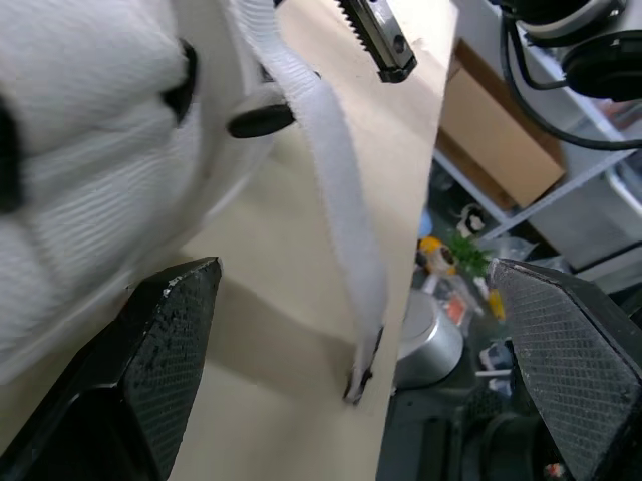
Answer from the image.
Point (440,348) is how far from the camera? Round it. 32 cm.
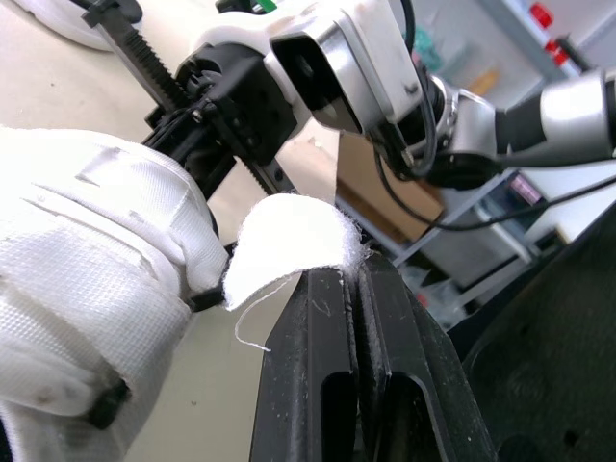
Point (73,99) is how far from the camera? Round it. 22 cm.
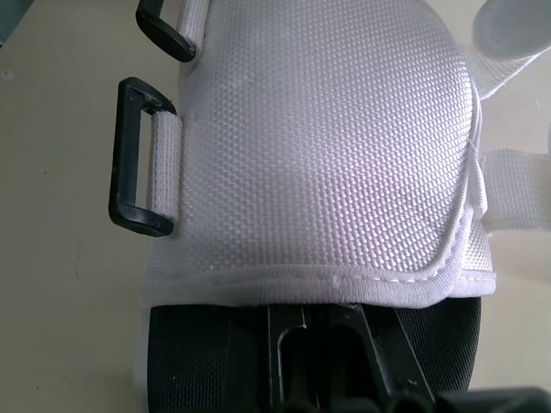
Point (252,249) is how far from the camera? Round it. 7 cm.
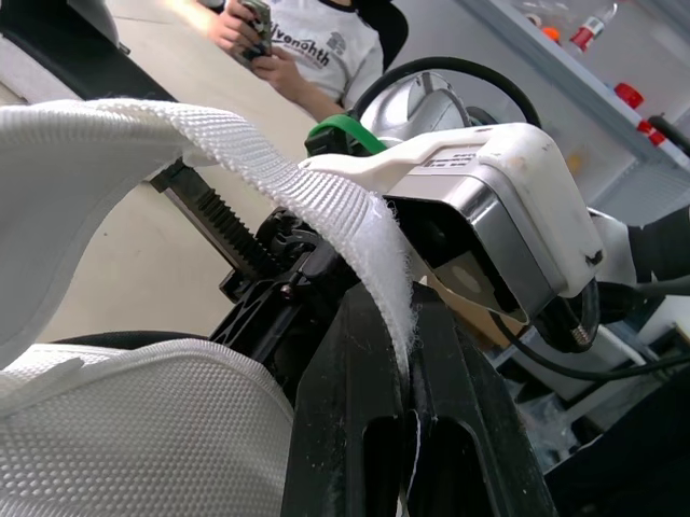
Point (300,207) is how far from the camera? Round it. 7 cm.
